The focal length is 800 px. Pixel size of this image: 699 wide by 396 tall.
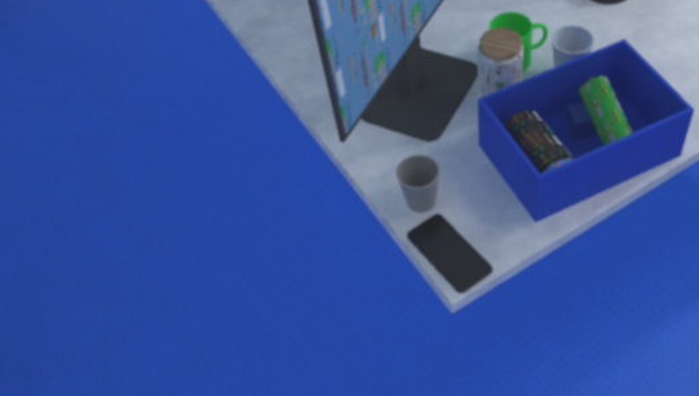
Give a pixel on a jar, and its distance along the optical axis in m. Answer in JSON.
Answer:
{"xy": [499, 60], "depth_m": 1.372}

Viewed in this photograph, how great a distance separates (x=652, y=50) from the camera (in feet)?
5.014

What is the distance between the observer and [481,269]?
1.273 meters

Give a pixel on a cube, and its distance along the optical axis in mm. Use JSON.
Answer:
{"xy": [579, 122], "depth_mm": 1380}

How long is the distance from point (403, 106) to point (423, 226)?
0.929ft

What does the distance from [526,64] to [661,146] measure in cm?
33.4

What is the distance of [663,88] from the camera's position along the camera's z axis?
1.321 metres

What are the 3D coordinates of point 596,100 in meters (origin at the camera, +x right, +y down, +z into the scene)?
(0.425, -0.168, 1.337)

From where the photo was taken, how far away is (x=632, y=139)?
4.126 feet

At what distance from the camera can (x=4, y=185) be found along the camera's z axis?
240.7cm

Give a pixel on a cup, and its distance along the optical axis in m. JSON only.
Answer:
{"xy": [419, 176], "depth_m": 1.373}

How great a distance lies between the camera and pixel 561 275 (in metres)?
1.957

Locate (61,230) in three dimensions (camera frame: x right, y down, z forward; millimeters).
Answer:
(-778, 89, 2275)

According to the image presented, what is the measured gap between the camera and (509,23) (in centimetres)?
153.7

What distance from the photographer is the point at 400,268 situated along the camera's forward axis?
6.693ft

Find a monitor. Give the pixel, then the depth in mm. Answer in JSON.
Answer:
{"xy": [391, 6], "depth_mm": 1294}
